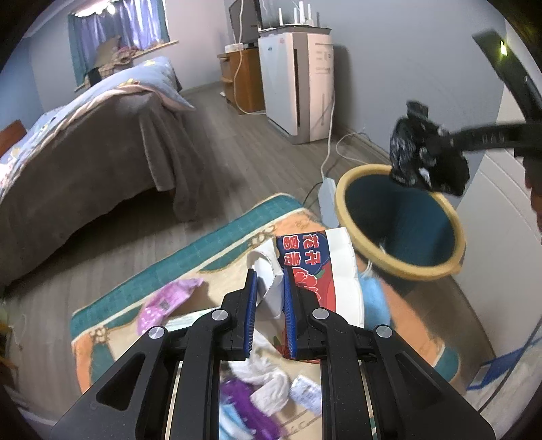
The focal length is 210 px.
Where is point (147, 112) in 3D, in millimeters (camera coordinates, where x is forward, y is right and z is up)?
(440, -339, 305)

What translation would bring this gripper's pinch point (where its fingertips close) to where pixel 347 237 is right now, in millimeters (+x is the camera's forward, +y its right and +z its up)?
(15, 56, 24)

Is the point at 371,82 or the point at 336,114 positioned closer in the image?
the point at 371,82

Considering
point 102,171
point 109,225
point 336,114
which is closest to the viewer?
point 102,171

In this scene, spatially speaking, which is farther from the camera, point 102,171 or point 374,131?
point 374,131

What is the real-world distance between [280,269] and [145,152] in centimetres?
57.0

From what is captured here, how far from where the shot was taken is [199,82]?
2.333 meters

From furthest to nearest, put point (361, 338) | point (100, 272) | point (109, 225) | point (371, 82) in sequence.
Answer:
point (109, 225) > point (371, 82) > point (100, 272) > point (361, 338)

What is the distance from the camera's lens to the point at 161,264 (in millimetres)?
294

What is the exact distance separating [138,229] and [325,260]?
30.30 inches

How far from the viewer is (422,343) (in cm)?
17.8

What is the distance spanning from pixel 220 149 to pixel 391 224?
88.4cm

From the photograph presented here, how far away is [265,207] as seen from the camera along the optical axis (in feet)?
1.158

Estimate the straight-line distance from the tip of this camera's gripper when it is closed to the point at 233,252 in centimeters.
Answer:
18.0

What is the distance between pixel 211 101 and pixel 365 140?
1.634 metres

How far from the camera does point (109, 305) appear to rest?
0.246 metres

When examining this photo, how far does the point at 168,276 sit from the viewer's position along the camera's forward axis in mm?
281

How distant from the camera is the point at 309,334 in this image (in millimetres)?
67

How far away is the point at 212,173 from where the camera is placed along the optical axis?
0.869 metres

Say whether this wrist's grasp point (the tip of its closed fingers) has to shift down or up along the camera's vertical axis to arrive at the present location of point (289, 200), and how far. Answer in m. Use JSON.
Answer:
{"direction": "up", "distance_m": 0.077}

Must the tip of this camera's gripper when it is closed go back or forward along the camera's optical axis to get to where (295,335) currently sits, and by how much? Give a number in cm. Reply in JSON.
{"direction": "back", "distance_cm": 6.5}

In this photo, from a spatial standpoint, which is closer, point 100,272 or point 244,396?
point 244,396

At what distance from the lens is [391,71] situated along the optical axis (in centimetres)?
52.2

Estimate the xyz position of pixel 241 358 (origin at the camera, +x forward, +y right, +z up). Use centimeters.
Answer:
(6.2, -1.1, -4.8)

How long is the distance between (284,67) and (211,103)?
1.295 meters

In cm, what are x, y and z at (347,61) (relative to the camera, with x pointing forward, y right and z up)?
(69.0, 34.6, 73.9)

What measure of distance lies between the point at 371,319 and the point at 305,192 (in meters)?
0.592
